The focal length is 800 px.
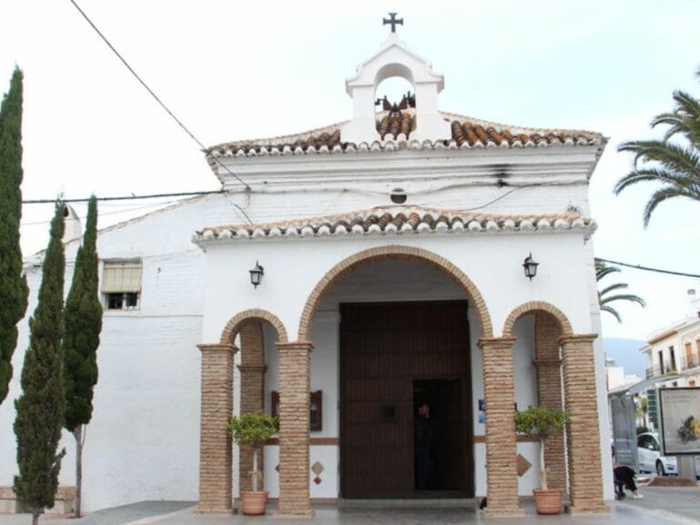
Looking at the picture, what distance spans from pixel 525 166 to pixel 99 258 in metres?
8.05

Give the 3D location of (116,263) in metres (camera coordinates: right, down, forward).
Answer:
(-4.40, 0.02, 14.84)

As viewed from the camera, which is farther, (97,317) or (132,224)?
(132,224)

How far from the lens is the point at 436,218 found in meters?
11.6

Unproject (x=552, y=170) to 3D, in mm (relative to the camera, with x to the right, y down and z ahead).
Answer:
(3598, -1632, 14284)

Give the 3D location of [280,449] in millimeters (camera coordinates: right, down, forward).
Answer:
(-964, 2610, 11066)

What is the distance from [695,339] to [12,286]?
3990 cm

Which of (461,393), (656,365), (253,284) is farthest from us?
(656,365)

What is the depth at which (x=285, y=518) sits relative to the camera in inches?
423

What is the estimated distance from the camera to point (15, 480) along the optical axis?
31.4 feet

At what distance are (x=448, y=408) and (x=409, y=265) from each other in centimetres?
263

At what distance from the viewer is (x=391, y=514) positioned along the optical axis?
11.4 meters

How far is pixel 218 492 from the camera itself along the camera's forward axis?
36.1 ft

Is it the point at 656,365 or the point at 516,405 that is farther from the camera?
the point at 656,365

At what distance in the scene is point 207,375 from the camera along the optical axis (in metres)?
11.4

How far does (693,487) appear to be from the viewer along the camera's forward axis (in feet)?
59.4

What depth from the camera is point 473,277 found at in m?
11.4

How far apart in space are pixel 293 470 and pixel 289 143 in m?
6.49

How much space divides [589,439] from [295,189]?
677cm

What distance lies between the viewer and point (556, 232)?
11406mm

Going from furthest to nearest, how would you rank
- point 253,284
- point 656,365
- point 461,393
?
point 656,365 → point 461,393 → point 253,284

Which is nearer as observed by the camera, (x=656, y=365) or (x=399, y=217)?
(x=399, y=217)

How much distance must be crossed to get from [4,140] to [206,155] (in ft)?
18.4
